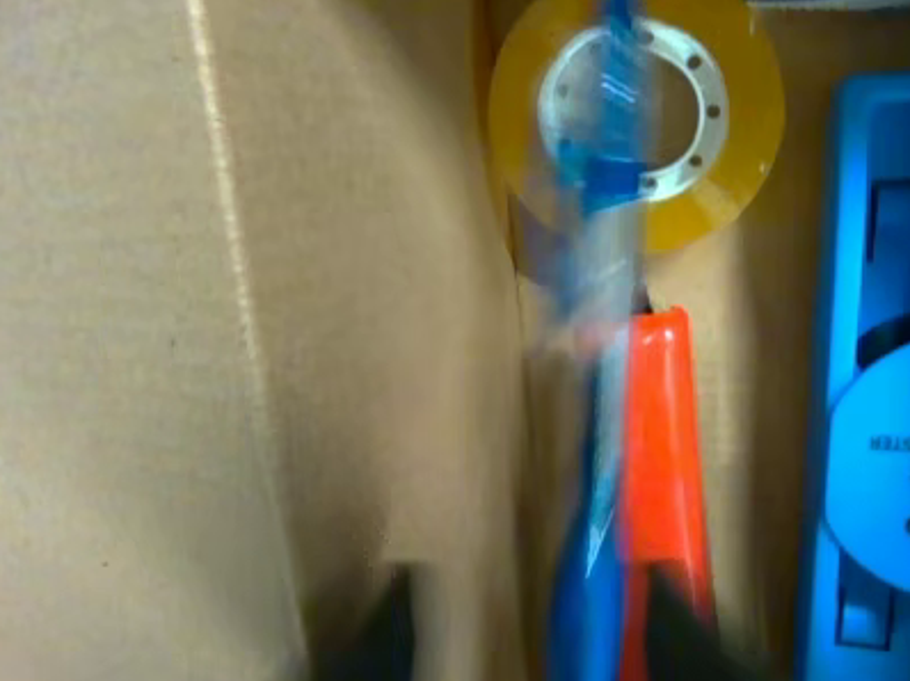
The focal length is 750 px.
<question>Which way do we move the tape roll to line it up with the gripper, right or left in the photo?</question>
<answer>left</answer>
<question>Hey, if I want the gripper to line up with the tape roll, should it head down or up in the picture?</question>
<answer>up</answer>
